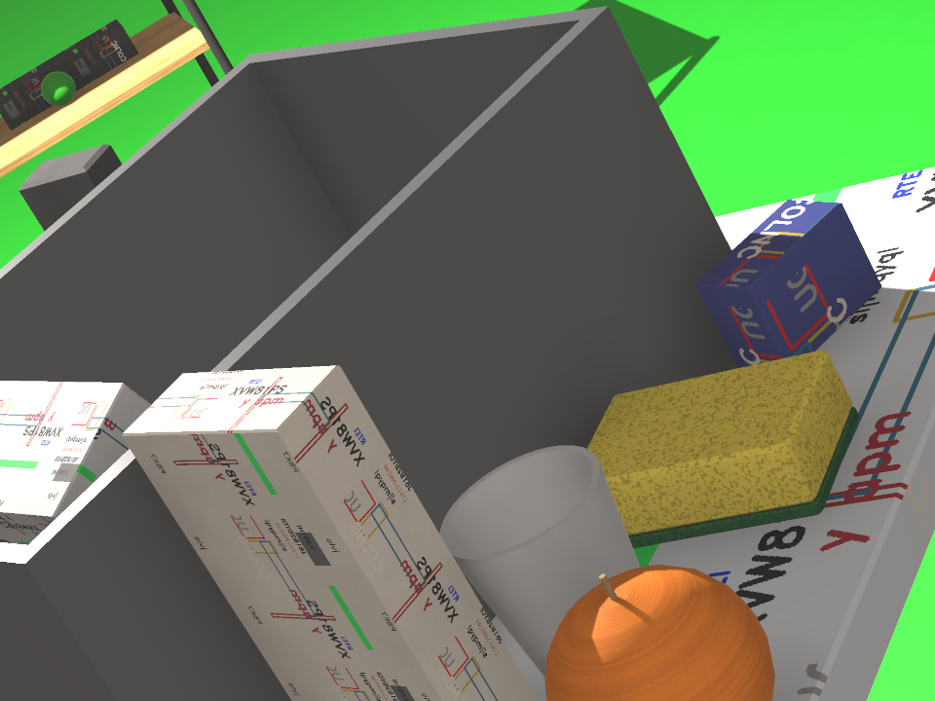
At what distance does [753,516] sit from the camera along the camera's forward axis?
1082mm

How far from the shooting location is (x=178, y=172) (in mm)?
1319

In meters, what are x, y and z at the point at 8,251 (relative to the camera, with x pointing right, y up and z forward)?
(-0.757, 0.163, 4.359)

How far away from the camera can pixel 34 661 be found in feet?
3.35

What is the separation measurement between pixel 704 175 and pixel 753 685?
240.8 centimetres

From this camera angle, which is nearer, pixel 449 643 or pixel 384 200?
pixel 449 643

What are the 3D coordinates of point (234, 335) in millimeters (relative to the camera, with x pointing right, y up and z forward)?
(-119, 8, 1343)

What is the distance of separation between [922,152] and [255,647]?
7.058 ft

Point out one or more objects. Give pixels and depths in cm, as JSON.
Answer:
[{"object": "sponge", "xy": [726, 449], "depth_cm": 107.3}]

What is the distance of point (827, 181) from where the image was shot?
312.5cm

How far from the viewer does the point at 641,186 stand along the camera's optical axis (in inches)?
46.57

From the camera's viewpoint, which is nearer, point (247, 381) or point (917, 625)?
point (247, 381)

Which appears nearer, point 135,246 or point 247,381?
point 247,381

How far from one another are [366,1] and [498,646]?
3651mm

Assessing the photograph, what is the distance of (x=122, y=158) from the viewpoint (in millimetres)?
4490

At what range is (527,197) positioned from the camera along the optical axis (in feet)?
3.73

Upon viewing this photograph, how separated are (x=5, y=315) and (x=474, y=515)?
12.68 inches

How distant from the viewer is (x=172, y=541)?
1011 millimetres
